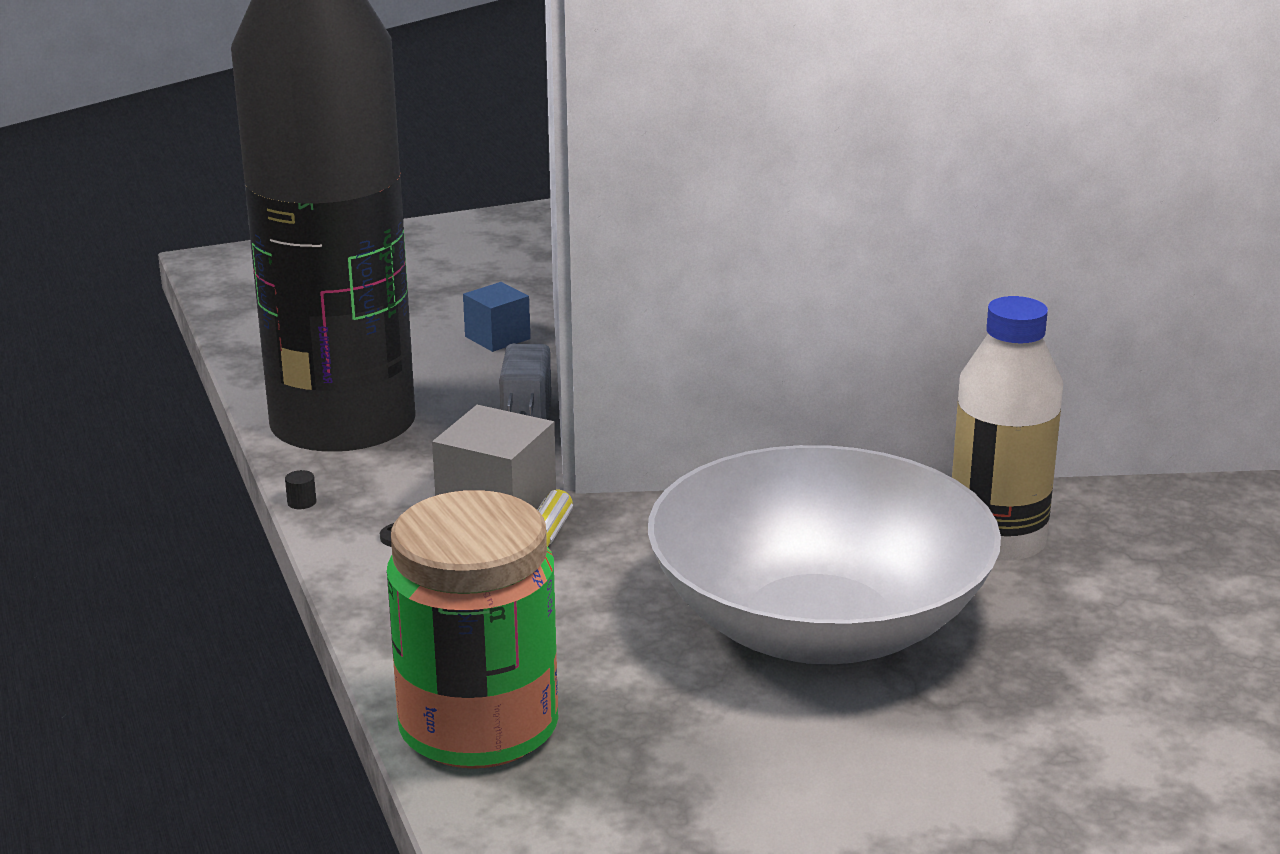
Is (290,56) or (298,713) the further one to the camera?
(298,713)

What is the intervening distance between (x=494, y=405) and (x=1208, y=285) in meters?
0.426

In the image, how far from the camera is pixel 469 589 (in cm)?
85.0

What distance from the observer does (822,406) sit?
110.5 cm

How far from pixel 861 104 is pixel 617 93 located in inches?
4.97

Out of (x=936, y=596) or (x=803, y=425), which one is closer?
(x=936, y=596)

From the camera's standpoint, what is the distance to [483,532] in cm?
87.0

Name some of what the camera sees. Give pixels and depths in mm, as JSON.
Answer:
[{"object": "cap", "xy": [300, 489], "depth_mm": 1101}, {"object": "jar", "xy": [473, 628], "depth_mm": 856}]

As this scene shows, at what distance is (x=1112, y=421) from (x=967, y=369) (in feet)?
0.439

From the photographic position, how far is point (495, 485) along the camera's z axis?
106.7 centimetres

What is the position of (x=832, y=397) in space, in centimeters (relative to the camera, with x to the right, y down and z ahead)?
(10.7, -1.6, 110.3)

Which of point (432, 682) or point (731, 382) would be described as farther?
point (731, 382)

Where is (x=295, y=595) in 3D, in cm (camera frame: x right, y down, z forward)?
(-18.4, 9.0, 106.5)

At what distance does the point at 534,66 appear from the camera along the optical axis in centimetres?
395.1

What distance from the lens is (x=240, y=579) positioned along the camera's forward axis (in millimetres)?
2241

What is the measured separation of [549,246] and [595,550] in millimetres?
431

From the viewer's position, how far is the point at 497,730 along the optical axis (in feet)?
2.895

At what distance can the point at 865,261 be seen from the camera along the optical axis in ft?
3.499
